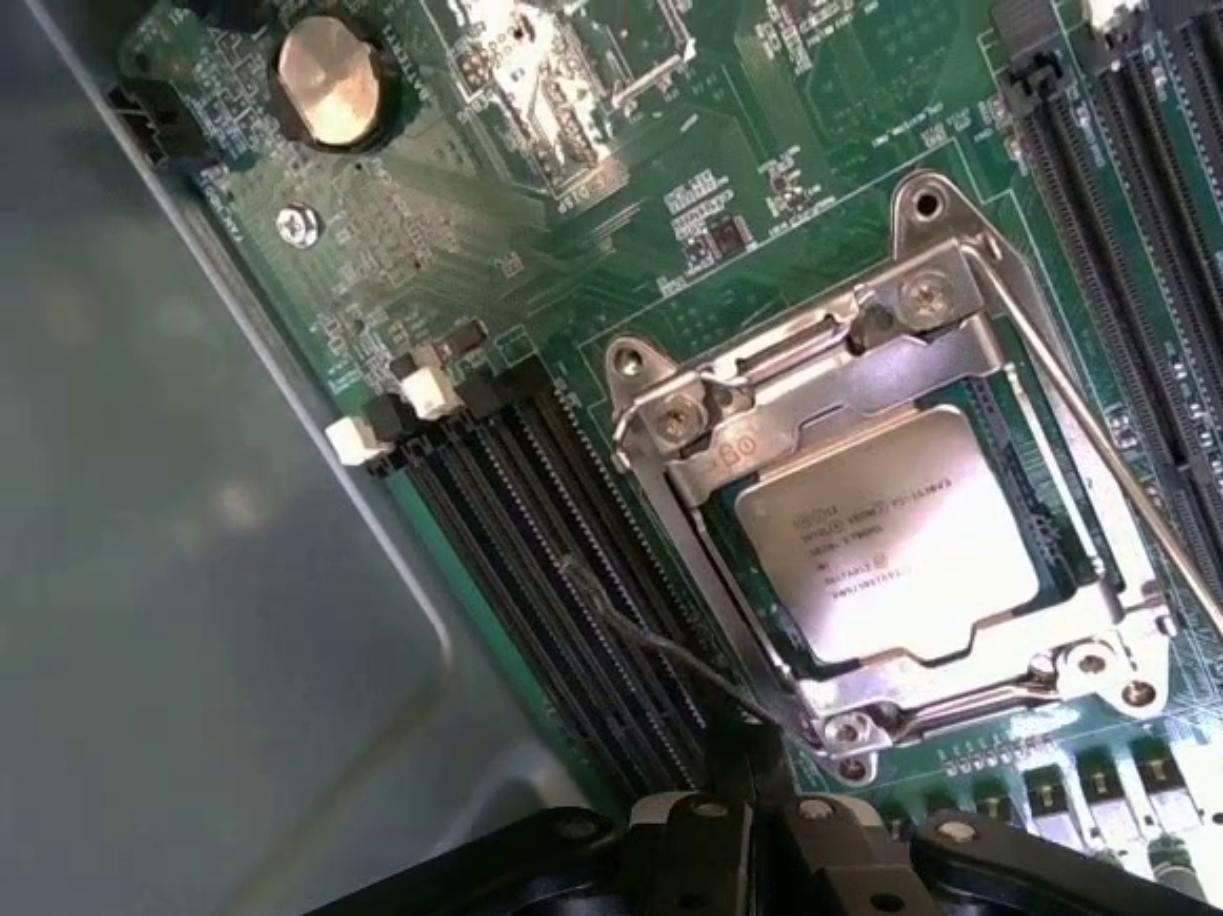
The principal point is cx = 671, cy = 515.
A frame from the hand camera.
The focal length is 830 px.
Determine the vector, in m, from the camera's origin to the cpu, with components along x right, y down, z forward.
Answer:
[0.040, 0.004, 0.141]
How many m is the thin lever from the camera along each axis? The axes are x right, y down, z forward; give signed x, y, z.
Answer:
[-0.004, 0.024, 0.169]
